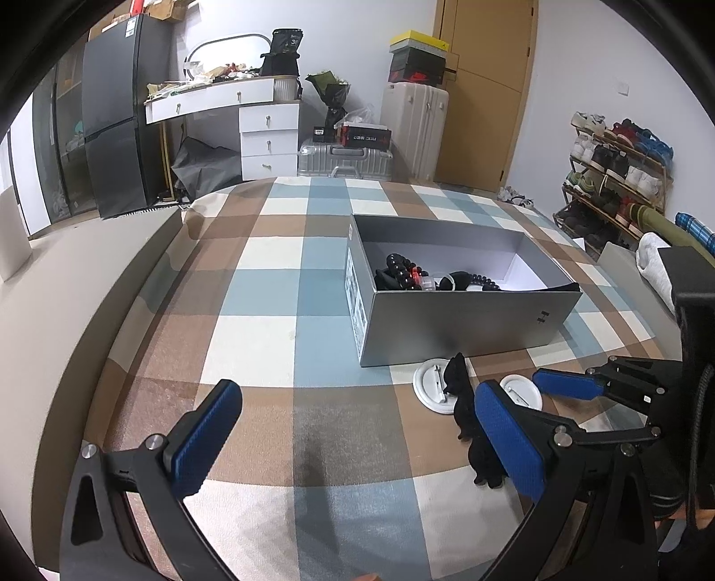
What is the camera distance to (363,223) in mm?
215

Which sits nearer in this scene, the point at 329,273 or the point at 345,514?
the point at 345,514

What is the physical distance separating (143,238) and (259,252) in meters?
0.127

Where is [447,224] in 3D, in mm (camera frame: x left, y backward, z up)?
(-79, -226, 71)

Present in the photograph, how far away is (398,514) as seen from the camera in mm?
113

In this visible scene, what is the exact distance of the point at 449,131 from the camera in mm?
1753

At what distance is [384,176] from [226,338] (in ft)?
4.441

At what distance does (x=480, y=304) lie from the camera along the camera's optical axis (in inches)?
6.25

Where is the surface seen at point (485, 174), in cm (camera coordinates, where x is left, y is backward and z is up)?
(-112.0, -202.2, 115.0)

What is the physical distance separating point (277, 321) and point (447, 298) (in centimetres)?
12.7

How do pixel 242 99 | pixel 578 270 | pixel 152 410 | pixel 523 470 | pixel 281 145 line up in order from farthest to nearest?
pixel 281 145
pixel 242 99
pixel 578 270
pixel 152 410
pixel 523 470

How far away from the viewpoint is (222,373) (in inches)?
6.49

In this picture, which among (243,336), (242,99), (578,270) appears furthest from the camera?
(242,99)

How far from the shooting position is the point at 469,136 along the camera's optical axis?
1785 millimetres

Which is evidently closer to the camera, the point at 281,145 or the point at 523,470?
the point at 523,470

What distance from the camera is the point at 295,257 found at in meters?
0.274

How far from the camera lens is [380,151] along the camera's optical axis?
1232 millimetres

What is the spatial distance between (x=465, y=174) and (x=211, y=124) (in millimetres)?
2059

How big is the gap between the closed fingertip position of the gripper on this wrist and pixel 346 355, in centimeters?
6.0

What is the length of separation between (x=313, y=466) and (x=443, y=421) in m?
0.084

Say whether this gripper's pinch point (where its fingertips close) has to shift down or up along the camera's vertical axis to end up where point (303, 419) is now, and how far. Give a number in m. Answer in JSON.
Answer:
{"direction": "down", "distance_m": 0.033}

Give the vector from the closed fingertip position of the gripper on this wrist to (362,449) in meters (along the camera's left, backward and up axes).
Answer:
(-0.003, -0.010, -0.047)

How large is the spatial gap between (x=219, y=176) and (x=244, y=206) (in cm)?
142.1

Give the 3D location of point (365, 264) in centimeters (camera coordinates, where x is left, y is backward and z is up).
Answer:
(-0.4, -16.1, 2.4)

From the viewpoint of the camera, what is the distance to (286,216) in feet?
1.124

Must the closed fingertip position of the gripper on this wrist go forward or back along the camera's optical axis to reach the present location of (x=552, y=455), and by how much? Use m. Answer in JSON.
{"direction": "back", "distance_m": 0.076}
